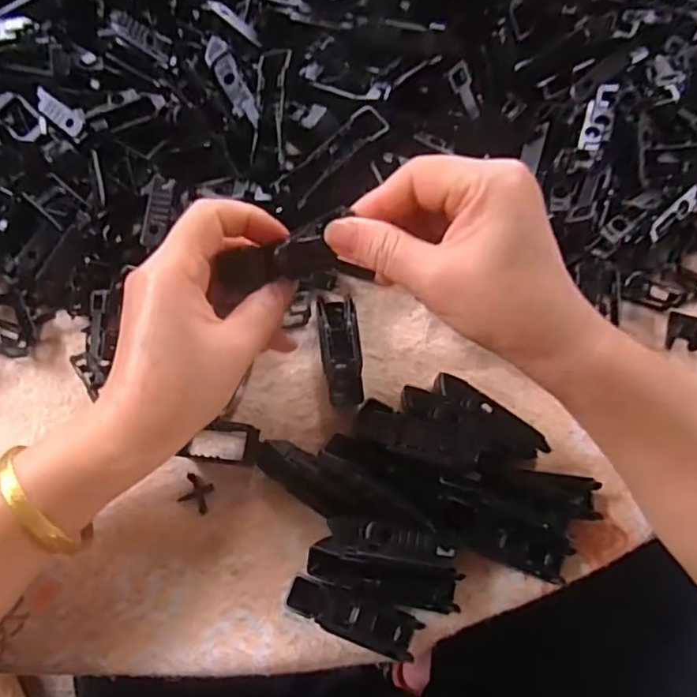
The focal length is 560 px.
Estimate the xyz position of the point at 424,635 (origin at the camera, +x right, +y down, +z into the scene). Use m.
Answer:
(0.038, 0.149, 0.278)

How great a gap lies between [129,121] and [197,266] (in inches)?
6.32

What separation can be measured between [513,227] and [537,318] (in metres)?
0.037

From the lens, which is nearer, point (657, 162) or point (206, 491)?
point (206, 491)

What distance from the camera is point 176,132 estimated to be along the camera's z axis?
34.9cm

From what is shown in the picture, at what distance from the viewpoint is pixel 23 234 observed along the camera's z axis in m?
0.323

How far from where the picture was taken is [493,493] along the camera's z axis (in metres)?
0.285

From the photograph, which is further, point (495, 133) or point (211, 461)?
point (495, 133)

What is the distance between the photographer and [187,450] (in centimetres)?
30.3

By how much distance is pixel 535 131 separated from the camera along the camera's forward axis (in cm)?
35.8

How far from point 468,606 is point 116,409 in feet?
0.657

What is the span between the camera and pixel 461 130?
37.0 centimetres

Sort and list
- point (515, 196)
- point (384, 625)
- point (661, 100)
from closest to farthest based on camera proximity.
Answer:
point (515, 196), point (384, 625), point (661, 100)

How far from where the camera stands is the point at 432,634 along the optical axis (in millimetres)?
280

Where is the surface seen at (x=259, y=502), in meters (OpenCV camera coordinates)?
(-0.050, 0.086, 0.294)

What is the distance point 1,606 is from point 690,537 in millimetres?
332

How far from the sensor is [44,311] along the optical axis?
0.325 m

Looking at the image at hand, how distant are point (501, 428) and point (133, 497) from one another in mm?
202

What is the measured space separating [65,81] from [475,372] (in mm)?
300

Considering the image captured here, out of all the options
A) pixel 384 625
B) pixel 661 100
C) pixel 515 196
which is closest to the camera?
pixel 515 196

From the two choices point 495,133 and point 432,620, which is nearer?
point 432,620

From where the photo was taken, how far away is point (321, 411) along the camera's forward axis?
1.039 ft

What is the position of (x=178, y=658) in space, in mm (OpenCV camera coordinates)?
(-86, 158, 262)
